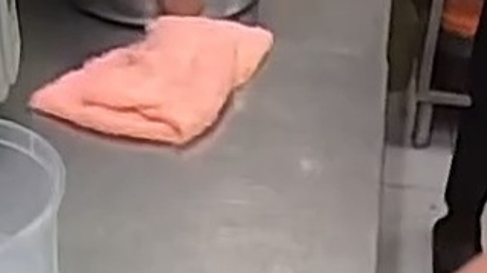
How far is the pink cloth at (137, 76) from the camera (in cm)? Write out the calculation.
Endpoints: (30, 107), (272, 35)
Physical size ≈ 18.6 cm
Size in pixels = √((272 - 30)² + (107 - 35)²) = 252 px
Focal length ≈ 1060 px
Distance from the camera = focal length × physical size / size in pixels = 1060 × 18.6 / 252 = 78.2 cm
